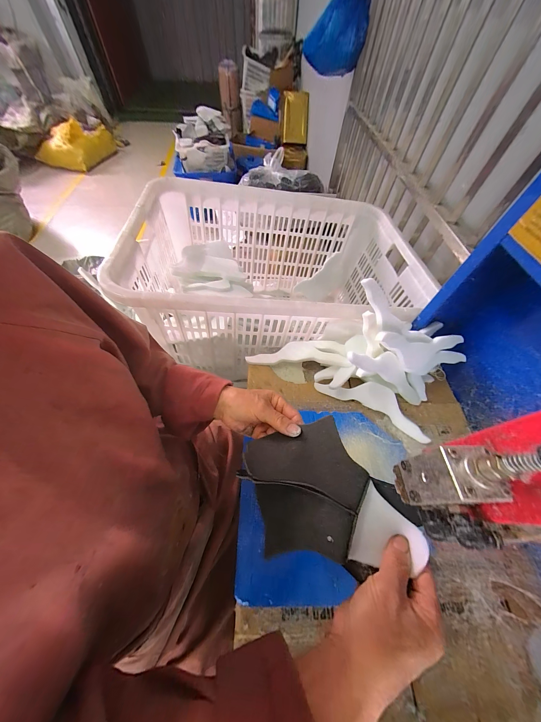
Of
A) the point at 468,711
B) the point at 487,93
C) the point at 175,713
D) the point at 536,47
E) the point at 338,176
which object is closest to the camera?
the point at 175,713

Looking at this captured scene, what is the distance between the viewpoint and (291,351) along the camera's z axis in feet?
1.803

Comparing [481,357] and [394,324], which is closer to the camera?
[394,324]

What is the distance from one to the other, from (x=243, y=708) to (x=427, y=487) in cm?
22.7

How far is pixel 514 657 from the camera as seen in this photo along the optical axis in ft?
1.056

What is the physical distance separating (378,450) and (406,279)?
1.667ft

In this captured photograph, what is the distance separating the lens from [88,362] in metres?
0.225

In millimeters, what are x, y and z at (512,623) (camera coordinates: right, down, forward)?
(360, 389, 339)

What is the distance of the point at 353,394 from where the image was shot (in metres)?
0.506

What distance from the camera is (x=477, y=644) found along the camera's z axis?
329 mm

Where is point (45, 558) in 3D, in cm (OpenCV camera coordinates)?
(-15.0, 13.2, 15.2)

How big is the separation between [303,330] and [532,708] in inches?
25.81

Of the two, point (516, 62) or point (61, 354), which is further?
point (516, 62)

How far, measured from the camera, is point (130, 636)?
0.255m

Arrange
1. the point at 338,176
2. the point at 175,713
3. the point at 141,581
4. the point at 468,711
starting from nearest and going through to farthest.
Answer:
1. the point at 175,713
2. the point at 141,581
3. the point at 468,711
4. the point at 338,176

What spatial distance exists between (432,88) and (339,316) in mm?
698

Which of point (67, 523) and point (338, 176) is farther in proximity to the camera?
point (338, 176)

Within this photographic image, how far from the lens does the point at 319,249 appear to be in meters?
0.918

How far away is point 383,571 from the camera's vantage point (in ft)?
0.732

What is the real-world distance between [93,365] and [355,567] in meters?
0.341

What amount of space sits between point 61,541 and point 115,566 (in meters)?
0.077

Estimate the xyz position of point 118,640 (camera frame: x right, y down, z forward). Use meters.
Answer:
(-0.160, 0.295, 0.241)

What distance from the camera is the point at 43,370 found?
192mm
